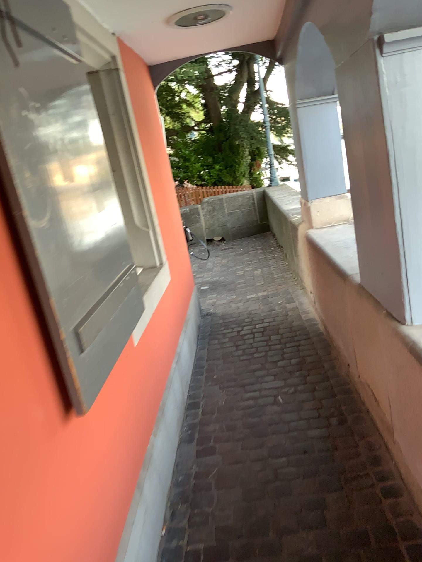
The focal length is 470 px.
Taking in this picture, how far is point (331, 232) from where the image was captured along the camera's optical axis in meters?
3.31

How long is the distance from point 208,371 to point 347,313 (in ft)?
3.91

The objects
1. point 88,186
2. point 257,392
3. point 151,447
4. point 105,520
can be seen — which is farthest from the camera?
point 257,392

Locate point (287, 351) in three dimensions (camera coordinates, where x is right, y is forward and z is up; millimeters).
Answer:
(532, 3268, -503)

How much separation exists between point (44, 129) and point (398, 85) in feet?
3.51

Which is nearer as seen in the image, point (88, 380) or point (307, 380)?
point (88, 380)

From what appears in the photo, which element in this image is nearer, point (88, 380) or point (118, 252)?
point (88, 380)

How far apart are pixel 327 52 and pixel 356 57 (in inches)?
65.6

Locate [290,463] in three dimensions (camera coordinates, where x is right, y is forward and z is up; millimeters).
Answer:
(359, 2143, -843)

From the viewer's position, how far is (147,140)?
3322 mm

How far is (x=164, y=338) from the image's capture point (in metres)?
2.76

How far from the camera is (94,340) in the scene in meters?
1.41

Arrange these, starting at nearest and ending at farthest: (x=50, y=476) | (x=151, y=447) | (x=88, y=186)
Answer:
1. (x=50, y=476)
2. (x=88, y=186)
3. (x=151, y=447)

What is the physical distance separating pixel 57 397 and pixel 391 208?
3.87 ft

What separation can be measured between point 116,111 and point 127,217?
783 mm

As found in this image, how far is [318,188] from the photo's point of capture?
12.1 ft

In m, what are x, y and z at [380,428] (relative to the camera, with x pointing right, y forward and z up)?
(0.77, 2.14, -0.68)

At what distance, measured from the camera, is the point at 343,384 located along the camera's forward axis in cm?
272

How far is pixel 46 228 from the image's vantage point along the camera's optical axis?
1.22m

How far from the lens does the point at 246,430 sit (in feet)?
8.04

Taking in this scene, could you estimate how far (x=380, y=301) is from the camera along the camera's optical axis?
182 cm

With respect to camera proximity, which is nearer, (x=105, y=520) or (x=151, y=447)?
(x=105, y=520)

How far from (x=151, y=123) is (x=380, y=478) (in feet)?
9.20
